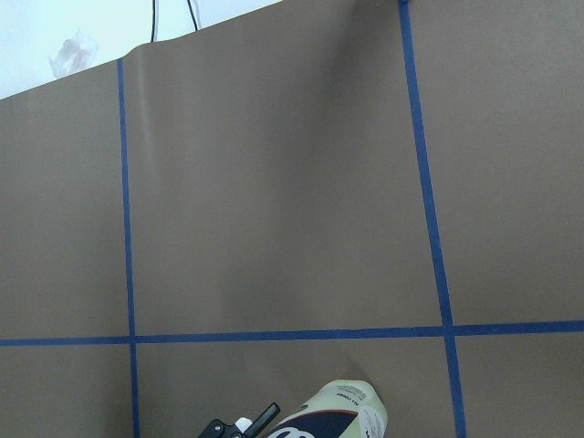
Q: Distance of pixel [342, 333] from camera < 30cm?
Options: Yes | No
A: No
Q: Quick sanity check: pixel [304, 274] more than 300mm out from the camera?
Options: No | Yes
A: Yes
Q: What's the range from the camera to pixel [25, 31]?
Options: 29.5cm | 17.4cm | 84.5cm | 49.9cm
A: 84.5cm
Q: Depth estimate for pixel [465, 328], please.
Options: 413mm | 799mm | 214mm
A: 413mm
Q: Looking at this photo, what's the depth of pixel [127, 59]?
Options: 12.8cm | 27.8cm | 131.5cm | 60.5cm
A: 60.5cm
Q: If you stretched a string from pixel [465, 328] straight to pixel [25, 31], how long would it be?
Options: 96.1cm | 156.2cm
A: 96.1cm
